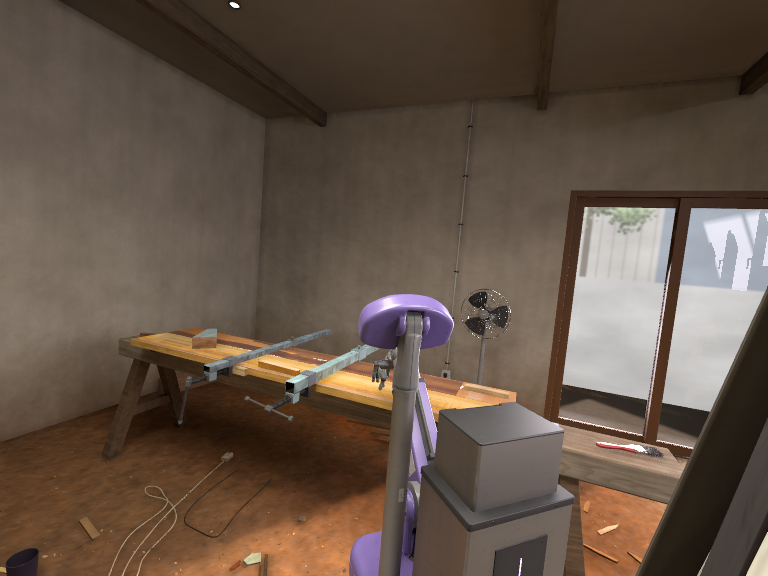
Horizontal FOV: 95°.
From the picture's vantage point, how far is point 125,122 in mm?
2777

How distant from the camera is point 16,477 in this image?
1.980 m

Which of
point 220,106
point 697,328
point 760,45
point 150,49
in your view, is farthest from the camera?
point 697,328

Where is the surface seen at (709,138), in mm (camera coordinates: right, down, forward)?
(2427, -1115, 2636)

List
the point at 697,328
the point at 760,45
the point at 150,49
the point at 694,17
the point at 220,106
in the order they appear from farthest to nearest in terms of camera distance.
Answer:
the point at 697,328
the point at 220,106
the point at 150,49
the point at 760,45
the point at 694,17

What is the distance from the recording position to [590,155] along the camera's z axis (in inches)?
115.40

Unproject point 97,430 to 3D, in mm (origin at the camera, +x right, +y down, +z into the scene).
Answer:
(-2043, 1016, 2522)

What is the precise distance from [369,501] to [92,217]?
2794 mm

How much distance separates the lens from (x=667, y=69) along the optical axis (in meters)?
2.554

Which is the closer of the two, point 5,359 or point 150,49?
point 5,359

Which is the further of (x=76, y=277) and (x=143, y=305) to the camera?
(x=143, y=305)

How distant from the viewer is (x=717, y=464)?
0.574 ft

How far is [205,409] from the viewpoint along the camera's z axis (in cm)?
297.4

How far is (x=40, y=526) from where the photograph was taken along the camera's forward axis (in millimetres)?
1666

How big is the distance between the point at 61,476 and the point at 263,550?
135.2cm

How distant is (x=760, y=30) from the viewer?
6.872ft

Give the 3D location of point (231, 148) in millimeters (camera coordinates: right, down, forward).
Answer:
(-1617, -1479, 3748)

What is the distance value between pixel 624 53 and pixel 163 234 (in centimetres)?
385.3

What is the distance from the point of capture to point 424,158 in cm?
346.3

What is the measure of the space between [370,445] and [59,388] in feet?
7.521

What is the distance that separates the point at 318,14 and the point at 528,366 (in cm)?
314.3

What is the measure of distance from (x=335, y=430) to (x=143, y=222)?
2.361 metres

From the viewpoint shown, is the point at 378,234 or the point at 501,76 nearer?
the point at 501,76
